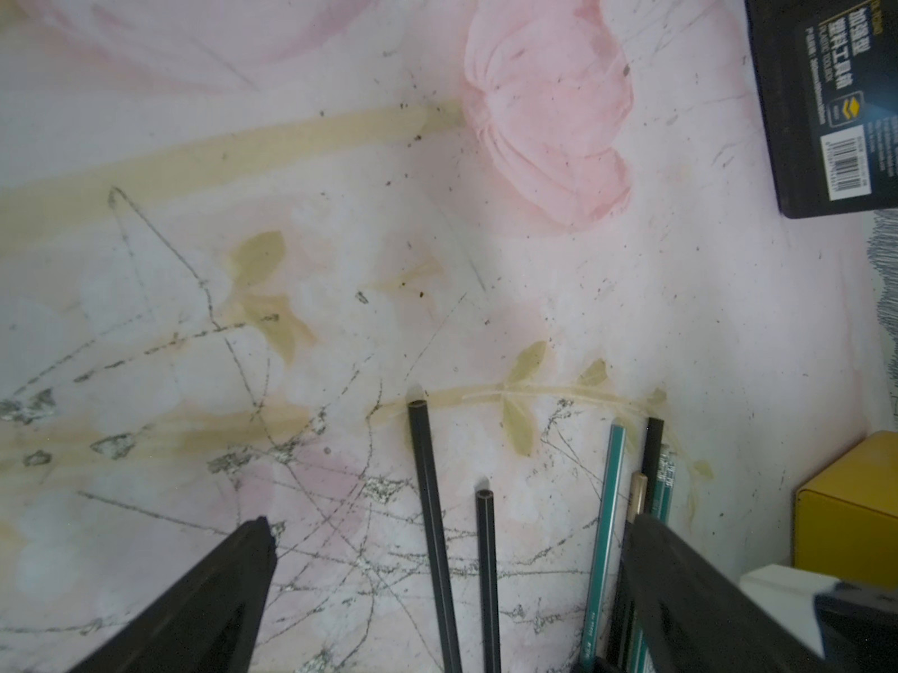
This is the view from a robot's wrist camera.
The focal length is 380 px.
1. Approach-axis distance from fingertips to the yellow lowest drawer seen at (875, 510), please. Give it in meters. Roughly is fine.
0.13
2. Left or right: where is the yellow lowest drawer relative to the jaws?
right
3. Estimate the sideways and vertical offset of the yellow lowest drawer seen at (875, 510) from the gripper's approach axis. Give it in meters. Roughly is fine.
right by 0.31 / down by 0.15
